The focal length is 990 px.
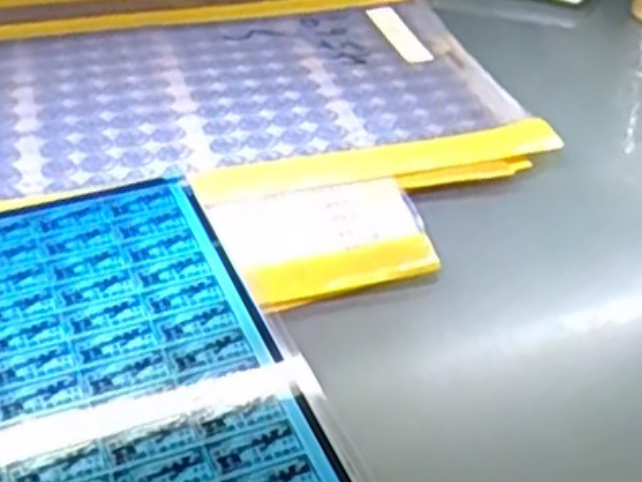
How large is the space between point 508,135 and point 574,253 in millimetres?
269

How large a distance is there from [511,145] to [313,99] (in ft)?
0.44

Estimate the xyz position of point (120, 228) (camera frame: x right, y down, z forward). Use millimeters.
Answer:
(-105, -7, 531)

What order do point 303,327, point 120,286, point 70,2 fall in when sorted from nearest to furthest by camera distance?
point 120,286
point 70,2
point 303,327

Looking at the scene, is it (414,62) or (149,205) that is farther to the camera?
(414,62)

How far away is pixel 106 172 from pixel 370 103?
0.591 ft

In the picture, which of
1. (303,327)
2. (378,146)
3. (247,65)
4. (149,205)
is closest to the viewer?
(149,205)

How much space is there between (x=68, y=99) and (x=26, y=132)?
0.146 feet

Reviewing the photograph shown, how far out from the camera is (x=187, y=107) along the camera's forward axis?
640 millimetres

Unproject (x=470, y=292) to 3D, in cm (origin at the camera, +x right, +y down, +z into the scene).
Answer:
(13.1, 4.5, 86.3)

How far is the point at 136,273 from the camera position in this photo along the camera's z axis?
1.646 feet

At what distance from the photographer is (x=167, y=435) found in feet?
1.37

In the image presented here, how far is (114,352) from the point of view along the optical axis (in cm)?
45.9

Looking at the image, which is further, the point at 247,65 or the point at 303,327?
the point at 303,327

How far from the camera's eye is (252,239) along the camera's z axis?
528 mm

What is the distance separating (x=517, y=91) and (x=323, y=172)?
0.30 metres

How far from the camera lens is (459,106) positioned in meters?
0.65

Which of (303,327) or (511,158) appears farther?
(303,327)

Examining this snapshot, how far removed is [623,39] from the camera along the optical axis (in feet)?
2.60

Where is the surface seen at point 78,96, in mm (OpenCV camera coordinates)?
(-155, -92, 652)

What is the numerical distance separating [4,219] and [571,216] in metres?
0.49

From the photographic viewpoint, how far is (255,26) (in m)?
0.75

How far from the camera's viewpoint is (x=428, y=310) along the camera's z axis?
86.6cm
